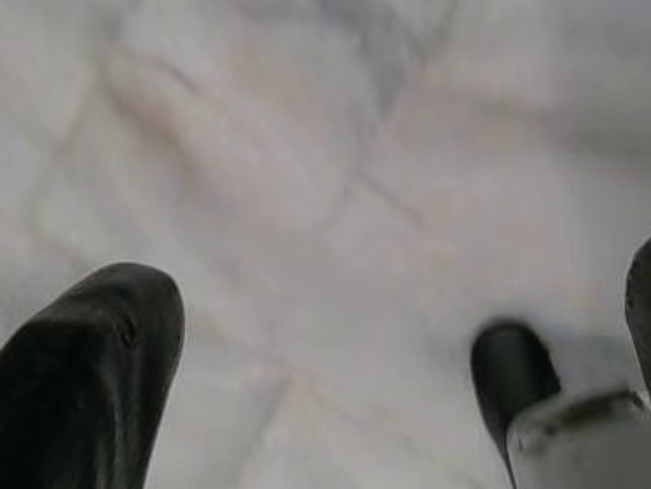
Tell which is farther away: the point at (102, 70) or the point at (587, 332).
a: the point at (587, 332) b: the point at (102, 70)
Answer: b
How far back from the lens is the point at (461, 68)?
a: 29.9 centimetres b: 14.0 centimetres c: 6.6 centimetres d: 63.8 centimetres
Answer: d
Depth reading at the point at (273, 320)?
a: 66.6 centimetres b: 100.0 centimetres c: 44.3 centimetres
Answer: a
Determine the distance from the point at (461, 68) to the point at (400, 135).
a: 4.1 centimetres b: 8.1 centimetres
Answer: b
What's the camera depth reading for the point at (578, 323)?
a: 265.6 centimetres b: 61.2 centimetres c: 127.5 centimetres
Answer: b
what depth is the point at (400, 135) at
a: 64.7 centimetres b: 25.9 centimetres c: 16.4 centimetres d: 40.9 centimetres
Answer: a
